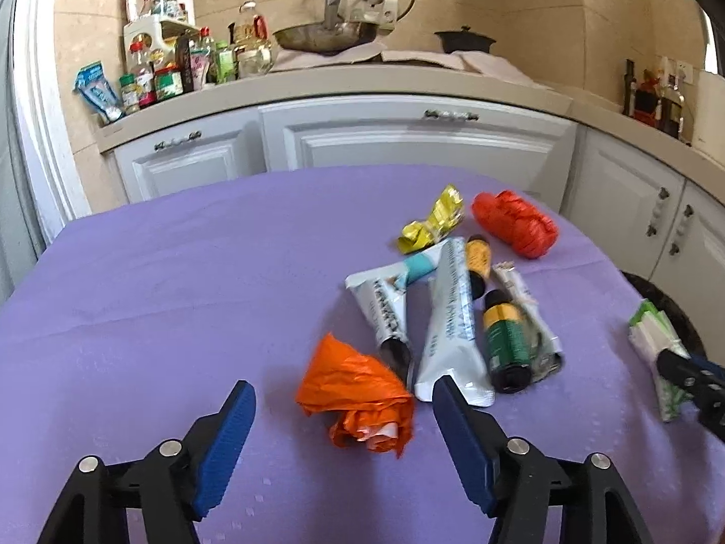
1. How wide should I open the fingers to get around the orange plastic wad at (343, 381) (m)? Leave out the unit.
0.050
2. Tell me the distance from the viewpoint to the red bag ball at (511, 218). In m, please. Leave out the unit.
0.233
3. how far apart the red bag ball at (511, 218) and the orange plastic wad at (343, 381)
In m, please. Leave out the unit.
0.212
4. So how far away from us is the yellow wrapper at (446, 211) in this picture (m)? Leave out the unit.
0.265
